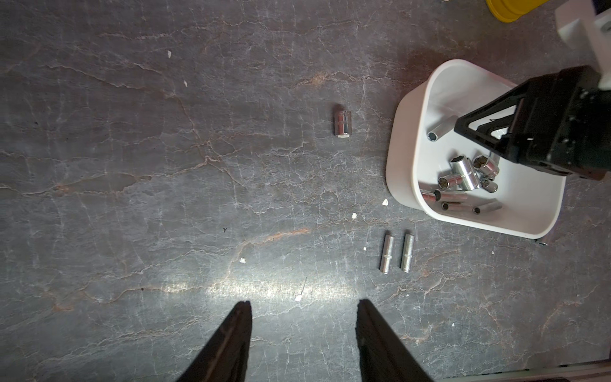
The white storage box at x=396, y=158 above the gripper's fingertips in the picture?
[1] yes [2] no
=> 1
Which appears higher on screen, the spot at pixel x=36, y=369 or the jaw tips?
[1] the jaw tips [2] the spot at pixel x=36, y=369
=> 1
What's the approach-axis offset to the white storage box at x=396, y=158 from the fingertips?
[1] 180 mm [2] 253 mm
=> 1
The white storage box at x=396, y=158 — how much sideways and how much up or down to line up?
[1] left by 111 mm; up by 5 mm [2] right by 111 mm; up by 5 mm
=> 2
